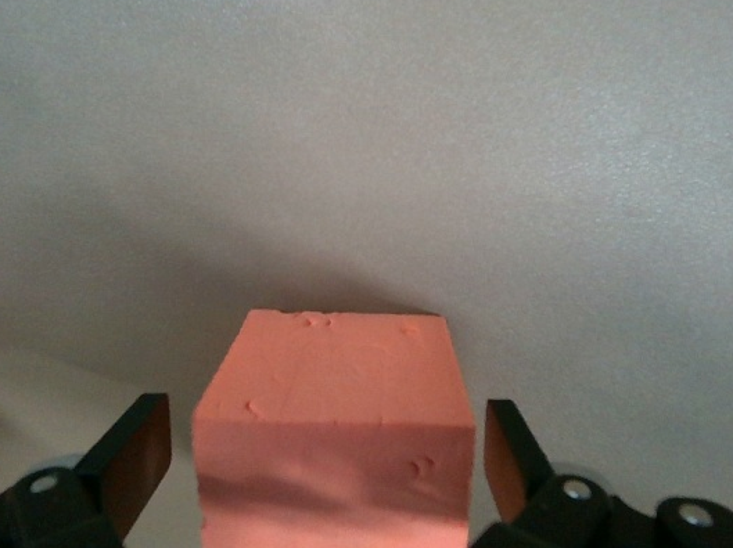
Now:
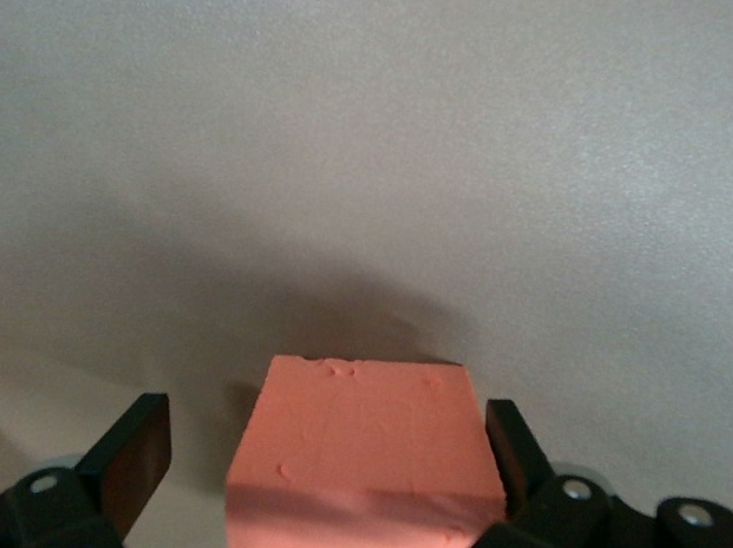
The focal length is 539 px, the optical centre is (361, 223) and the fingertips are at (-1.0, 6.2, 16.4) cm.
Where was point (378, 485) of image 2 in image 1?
[346, 417]
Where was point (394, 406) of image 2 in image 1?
[368, 350]
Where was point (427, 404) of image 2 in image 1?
[402, 349]
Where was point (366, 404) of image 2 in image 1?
[340, 350]
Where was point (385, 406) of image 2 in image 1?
[360, 351]
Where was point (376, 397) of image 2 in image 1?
[351, 344]
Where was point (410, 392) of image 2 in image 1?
[386, 339]
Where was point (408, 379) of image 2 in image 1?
[384, 328]
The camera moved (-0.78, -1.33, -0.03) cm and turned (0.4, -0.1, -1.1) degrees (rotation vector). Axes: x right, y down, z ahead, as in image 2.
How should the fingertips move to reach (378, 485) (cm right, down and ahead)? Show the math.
Match in image 1: (346, 417)
Lens distortion: small
Corrected for the turn = (346, 417) rotated by (-0.4, 0.1, 1.1) degrees = (343, 421)
Shift in y = 421 − 485 = -64 px
Pixels from centre = 421 − 223 = 198 px
Depth = (focal length × move down − pixels from centre × move ahead) ÷ shift = (539 × (-1.33) − 198 × (-0.03)) ÷ (-64) = (-716.87 − (-5.94)) ÷ (-64) = -710.93 ÷ (-64) = 11.1 cm
Right of the camera = (x − centre x) × depth ÷ focal length = (378 − 361) × 11.1 ÷ 539 = 0.4 cm
Down from the camera = (y − centre y) × depth ÷ focal length = (485 − 223) × 11.1 ÷ 539 = 5.4 cm
Offset = (right, down, depth) − fingertips = (0.4, 5.4, 11.1) − (-1.0, 6.2, 16.4) = (1.4, -0.8, -5.3) cm
Between the fingers? no
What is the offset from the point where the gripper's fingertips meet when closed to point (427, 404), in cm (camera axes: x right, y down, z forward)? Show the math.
Match in image 1: (402, 349)
Lens distortion: small
Corrected for the turn = (402, 349) rotated by (-0.4, 0.1, 1.1) degrees = (401, 354)
Shift in y = 354 − 404 = -50 px
Pixels from centre = 354 − 223 = 131 px
Depth = (focal length × move down − pixels from centre × move ahead) ÷ shift = (539 × (-1.33) − 131 × (-0.03)) ÷ (-50) = (-716.87 − (-3.93)) ÷ (-50) = -712.94 ÷ (-50) = 14.3 cm
Right of the camera = (x − centre x) × depth ÷ focal length = (427 − 361) × 14.3 ÷ 539 = 1.8 cm
Down from the camera = (y − centre y) × depth ÷ focal length = (404 − 223) × 14.3 ÷ 539 = 4.8 cm
Offset = (right, down, depth) − fingertips = (1.8, 4.8, 14.3) − (-1.0, 6.2, 16.4) = (2.8, -1.4, -2.1) cm
Between the fingers? maybe
